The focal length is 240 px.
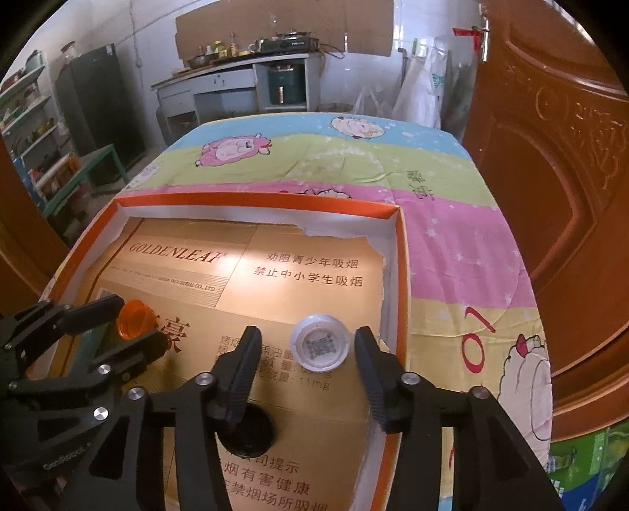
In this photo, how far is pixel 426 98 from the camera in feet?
2.822

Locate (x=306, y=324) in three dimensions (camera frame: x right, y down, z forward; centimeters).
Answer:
(-0.2, 2.8, 12.3)

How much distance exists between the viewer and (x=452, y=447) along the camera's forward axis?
9.1 centimetres

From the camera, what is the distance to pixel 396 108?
3.578 feet

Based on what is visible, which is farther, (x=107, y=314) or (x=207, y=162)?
(x=207, y=162)

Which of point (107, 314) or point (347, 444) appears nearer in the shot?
point (347, 444)

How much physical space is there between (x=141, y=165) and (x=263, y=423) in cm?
268.7

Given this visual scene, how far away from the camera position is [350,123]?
0.355m

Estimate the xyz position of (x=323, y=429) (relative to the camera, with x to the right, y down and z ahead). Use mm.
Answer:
(7, 82, 104)

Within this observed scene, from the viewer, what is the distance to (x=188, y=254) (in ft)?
0.595

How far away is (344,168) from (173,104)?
73.05 inches

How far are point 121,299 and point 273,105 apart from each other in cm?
164.6

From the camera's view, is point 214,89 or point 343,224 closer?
point 343,224

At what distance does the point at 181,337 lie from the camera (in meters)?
0.135

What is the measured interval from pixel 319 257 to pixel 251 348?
8.8cm

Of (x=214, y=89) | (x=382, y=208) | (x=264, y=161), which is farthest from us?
(x=214, y=89)

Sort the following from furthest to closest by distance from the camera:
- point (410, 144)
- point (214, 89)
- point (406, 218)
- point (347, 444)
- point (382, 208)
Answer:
point (214, 89), point (410, 144), point (406, 218), point (382, 208), point (347, 444)

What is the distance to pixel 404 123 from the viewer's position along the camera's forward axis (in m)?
0.368

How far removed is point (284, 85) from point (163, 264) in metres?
1.576

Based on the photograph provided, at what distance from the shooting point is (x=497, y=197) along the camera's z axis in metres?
0.516

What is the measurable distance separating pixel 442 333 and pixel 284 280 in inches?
4.34

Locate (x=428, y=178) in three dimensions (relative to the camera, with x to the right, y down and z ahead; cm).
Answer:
(13.9, -10.6, 24.7)

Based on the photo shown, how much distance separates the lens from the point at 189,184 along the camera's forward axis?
0.854ft
